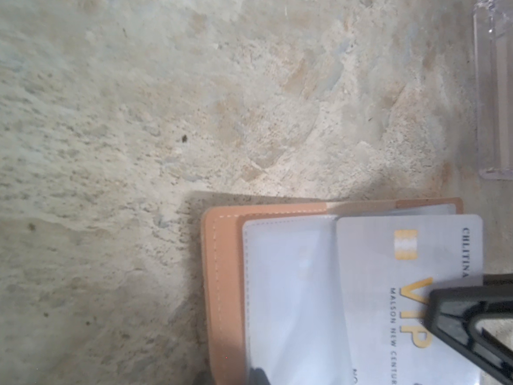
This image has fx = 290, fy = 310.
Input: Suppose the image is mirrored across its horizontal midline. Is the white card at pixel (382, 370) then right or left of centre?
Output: Right
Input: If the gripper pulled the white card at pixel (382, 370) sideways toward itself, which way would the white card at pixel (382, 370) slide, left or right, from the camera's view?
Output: Left
